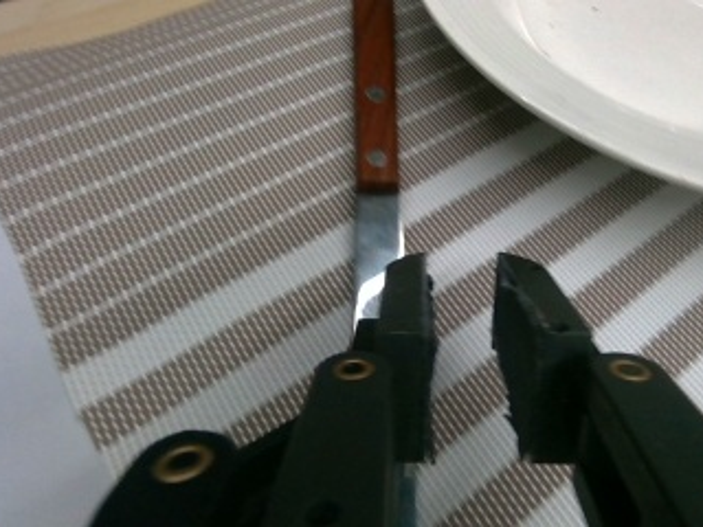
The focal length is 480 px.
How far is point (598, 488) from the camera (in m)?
0.066
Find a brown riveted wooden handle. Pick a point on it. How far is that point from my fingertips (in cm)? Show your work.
Where the fingertips would meet: pixel (460, 295), depth ≈ 11.4 cm
Brown riveted wooden handle: pixel (376, 82), depth ≈ 16.2 cm
Ahead = object depth − fingertip depth = 16.2 − 11.4 = 4.8 cm
Right of the fingertips ≈ -2.4 cm
Down from the fingertips ≈ -6.9 cm
Total distance = √(ahead² + right² + down²) = √(4.8² + (-2.4)² + (-6.9)²) = 8.7 cm
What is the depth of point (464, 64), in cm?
17.9
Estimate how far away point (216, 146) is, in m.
0.151
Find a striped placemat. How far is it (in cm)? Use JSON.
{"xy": [161, 132], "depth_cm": 15.2}
